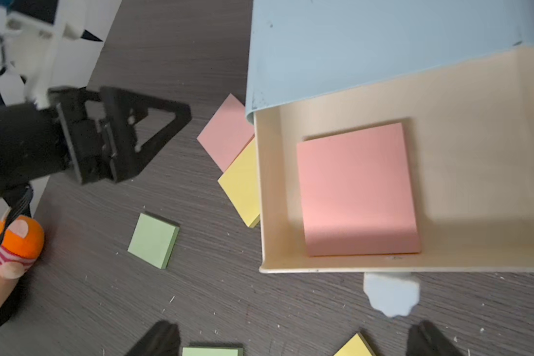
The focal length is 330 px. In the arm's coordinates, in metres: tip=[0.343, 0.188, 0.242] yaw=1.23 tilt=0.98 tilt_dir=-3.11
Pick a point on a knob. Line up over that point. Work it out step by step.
Knob: pixel (392, 295)
Going straight down, the gripper lands at: (427, 316)
Offset right in the picture ≈ 0.003 m
Offset up in the picture ≈ 0.012 m
Picture right, in the arm's axes = (cos(yaw), sin(yaw)) = (cos(1.23), sin(1.23)) = (0.334, 0.942)
Picture up, in the arm's axes = (-sin(yaw), cos(yaw)) = (-0.942, 0.334)
Move = offset right · picture right + offset up · picture up = 0.003 · (0.334, 0.942) + 0.012 · (-0.942, 0.334) = (-0.010, 0.007) m
Goal = tip + move = (0.343, 0.188) + (-0.010, 0.007) = (0.333, 0.195) m
Distance to move = √((-0.010)² + 0.007²) = 0.012 m
Lined up already (within 0.02 m)? 0.012 < 0.02, so yes
